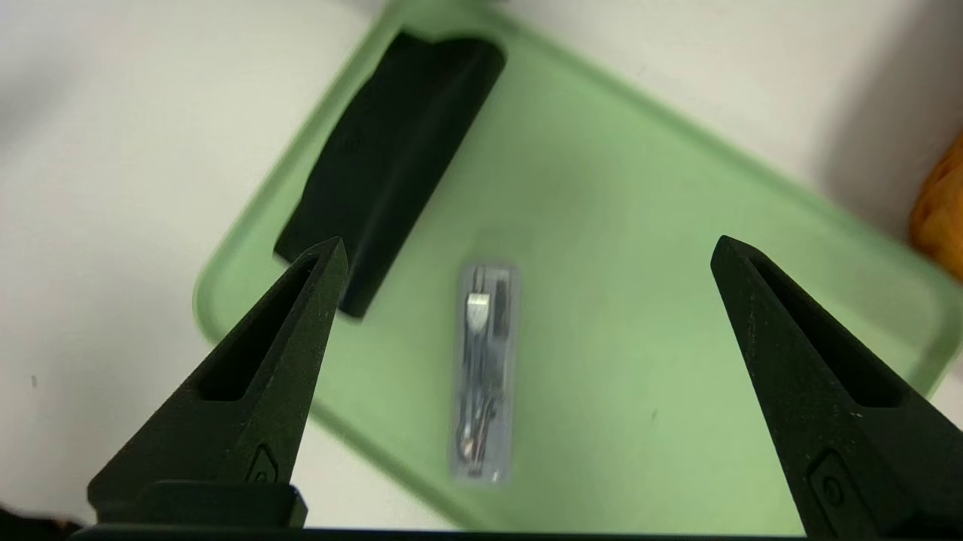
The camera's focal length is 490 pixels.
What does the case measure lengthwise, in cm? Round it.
12 cm
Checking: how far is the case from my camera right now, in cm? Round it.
28 cm
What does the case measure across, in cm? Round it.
3 cm
